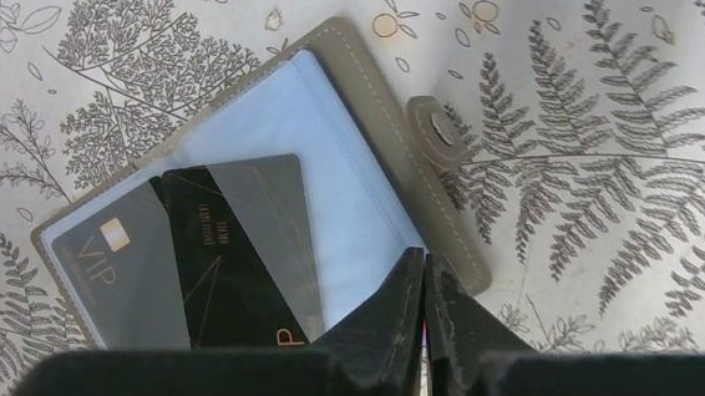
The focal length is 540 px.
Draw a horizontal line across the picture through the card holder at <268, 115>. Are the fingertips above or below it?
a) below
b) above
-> a
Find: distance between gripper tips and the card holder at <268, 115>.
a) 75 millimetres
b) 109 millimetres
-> a
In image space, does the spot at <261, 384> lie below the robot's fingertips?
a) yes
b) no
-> a
